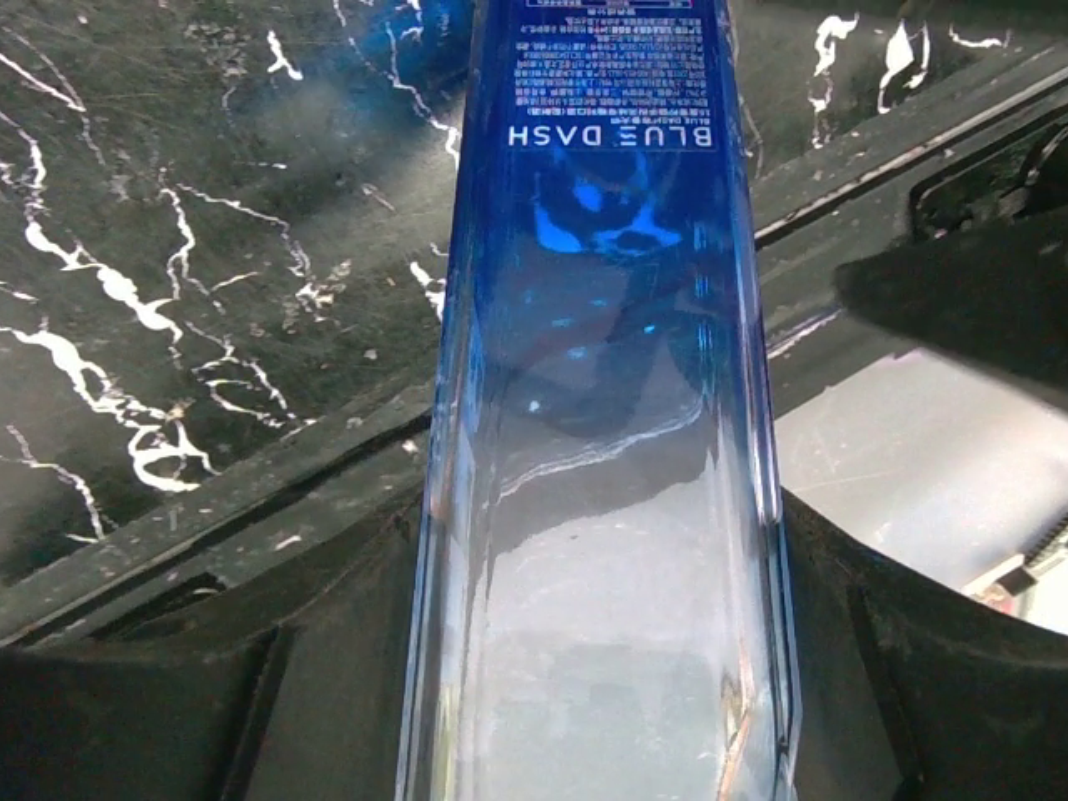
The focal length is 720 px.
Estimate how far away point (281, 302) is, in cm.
28.6
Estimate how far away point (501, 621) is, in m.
0.109
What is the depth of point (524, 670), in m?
0.107
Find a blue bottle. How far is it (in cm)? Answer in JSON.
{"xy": [599, 675], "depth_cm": 10.7}
